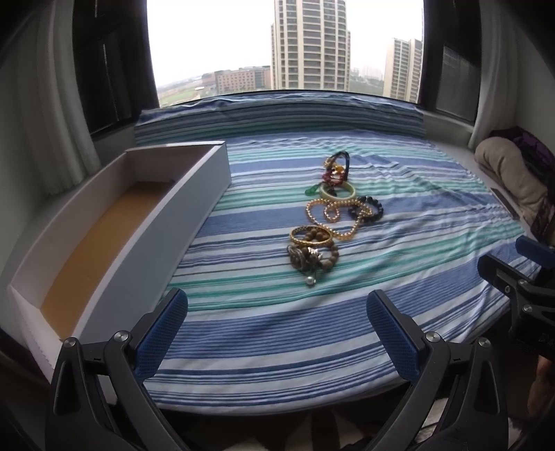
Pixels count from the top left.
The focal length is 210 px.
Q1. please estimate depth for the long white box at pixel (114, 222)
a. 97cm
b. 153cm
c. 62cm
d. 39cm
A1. d

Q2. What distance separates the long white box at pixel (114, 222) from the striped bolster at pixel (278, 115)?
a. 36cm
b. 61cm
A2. b

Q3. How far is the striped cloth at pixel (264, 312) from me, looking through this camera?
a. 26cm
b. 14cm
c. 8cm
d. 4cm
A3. a

